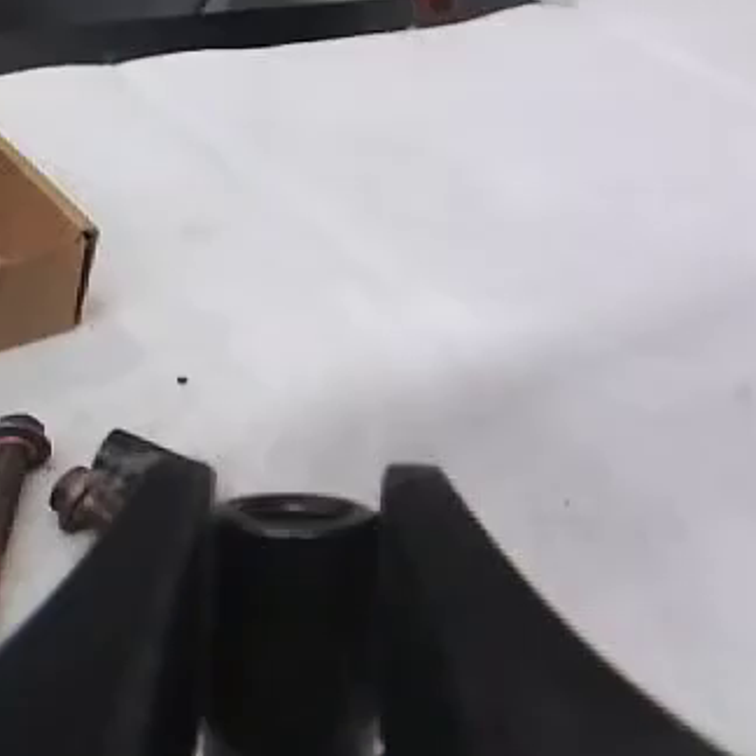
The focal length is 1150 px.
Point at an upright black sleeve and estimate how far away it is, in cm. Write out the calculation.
Location: (290, 659)
Edge pixels: (208, 668), (371, 673)
Apparent size = √((371 - 208)² + (673 - 668)²) = 163 px
Physical size ≈ 1.5 cm
Distance from the camera = focal length × physical size / apparent size = 1150 × 1.5 / 163 = 10.6 cm
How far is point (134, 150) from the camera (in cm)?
52.5
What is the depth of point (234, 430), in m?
0.372
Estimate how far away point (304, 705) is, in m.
0.103
